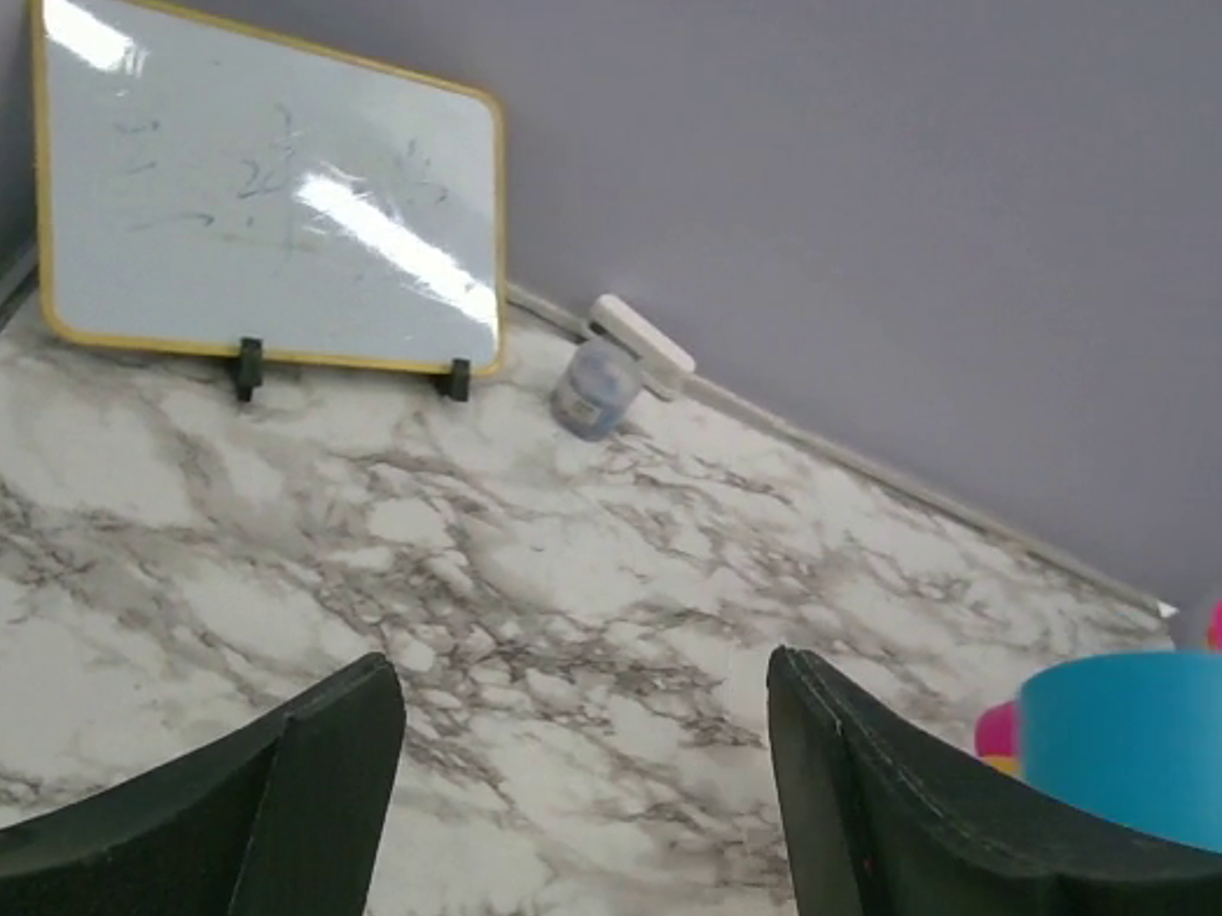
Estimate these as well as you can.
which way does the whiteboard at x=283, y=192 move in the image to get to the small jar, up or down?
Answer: down
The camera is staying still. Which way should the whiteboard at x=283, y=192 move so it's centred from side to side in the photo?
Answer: right
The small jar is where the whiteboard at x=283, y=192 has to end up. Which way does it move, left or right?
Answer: right
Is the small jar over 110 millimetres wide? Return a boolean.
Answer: false
